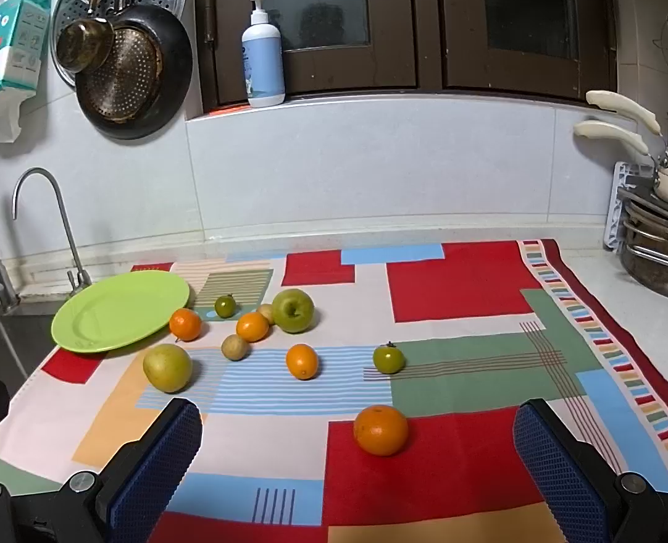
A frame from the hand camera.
1. the camera and pixel (199,295) less than 1000 mm apart? Return a boolean.
true
2. i need the depth for pixel (530,83)
534 mm
3. How far is pixel (110,105) from me, looking through this camera?
481 mm
4. Estimate depth: pixel (334,94).
572 mm
5. Depth reading at pixel (471,288)?
478 mm
6. What depth would a depth sensor at the camera report for pixel (410,238)?
585 mm
7. need distance pixel (110,105) to pixel (530,83)
689 mm
